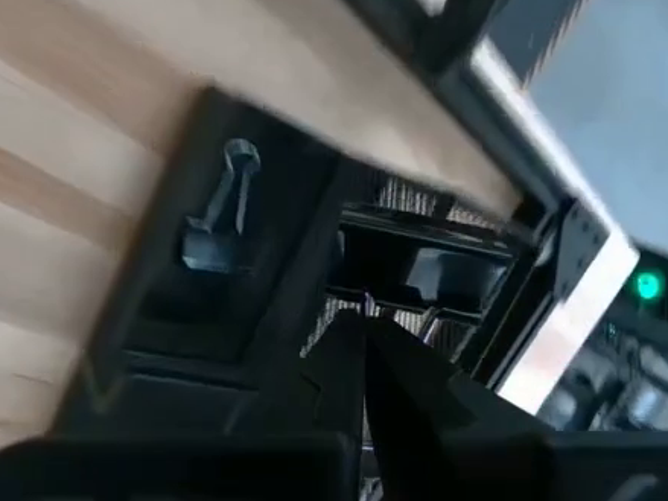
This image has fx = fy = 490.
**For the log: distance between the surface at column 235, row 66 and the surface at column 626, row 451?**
About 188 mm

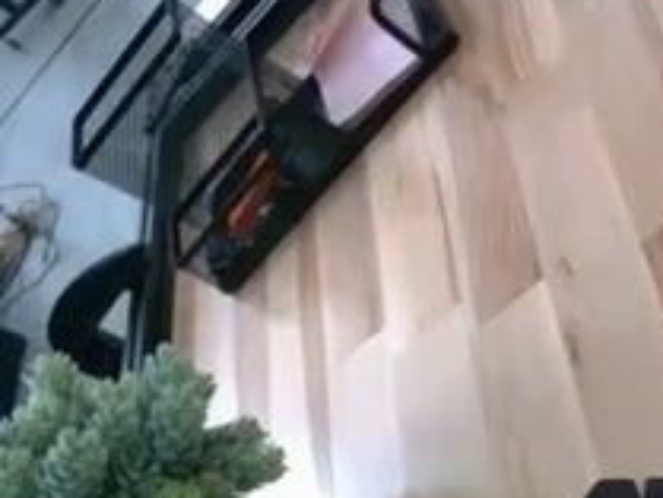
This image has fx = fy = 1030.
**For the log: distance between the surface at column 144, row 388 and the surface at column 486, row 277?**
About 146 mm

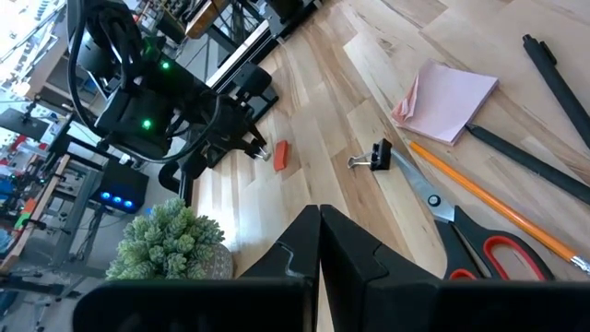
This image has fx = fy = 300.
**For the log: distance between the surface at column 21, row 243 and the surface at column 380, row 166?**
About 3199 mm

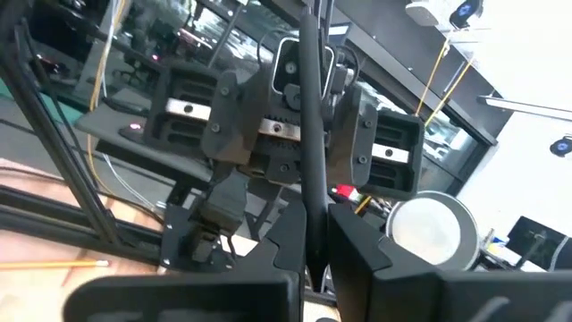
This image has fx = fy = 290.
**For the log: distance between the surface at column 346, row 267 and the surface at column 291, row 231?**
About 17 mm

